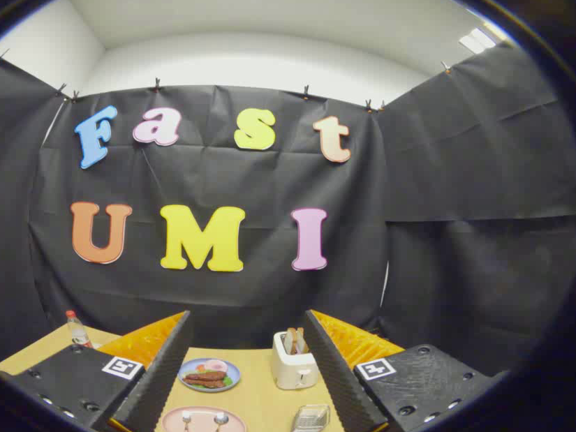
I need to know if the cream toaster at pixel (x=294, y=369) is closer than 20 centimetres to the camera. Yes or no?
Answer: No.
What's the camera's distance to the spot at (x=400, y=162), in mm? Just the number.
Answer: 988
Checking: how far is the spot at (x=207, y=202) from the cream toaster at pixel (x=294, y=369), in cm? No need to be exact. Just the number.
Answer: 76
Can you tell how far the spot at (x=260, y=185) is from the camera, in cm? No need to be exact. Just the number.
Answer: 94
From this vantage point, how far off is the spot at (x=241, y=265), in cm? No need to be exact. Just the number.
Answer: 88
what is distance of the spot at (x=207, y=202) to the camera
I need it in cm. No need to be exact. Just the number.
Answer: 86
